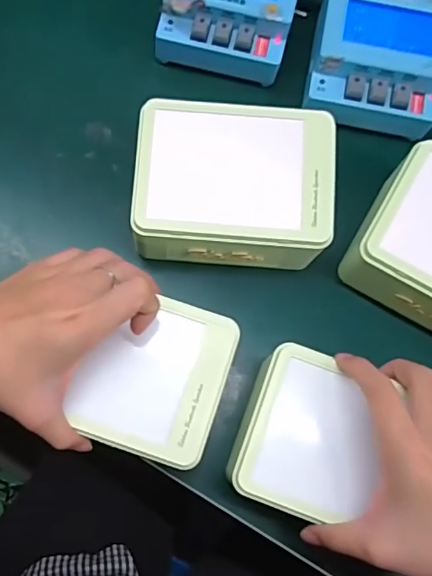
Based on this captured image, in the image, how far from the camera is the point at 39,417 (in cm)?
27.9

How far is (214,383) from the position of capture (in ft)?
1.045

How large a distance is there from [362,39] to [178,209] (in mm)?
200

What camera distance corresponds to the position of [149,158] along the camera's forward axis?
1.193ft

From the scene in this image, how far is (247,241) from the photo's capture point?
363 mm

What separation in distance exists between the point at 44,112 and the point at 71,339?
23.7 centimetres

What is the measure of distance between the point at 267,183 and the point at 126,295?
5.70 inches

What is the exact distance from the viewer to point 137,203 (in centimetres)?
35.3

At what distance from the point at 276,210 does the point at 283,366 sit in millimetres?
111

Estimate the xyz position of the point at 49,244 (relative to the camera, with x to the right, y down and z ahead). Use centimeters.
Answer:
(-13.5, -3.5, 39.4)

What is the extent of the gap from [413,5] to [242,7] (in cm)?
13.2

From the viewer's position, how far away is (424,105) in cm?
42.7

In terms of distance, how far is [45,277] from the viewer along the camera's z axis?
295mm

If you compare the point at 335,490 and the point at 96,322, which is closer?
the point at 96,322

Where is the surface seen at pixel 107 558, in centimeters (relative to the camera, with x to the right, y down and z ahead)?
(-10.6, 26.5, 44.9)

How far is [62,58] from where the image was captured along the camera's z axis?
17.35 inches

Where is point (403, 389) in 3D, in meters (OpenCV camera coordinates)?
(0.118, 0.066, 0.324)

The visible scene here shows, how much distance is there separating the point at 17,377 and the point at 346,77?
0.334 meters

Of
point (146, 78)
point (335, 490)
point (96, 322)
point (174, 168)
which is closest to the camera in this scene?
point (96, 322)

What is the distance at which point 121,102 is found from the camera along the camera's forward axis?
17.04 inches

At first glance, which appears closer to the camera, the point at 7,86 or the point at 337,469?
the point at 337,469

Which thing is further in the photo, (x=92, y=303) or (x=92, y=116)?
(x=92, y=116)

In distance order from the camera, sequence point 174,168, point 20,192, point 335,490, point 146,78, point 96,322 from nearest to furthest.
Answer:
point 96,322 < point 335,490 < point 174,168 < point 20,192 < point 146,78
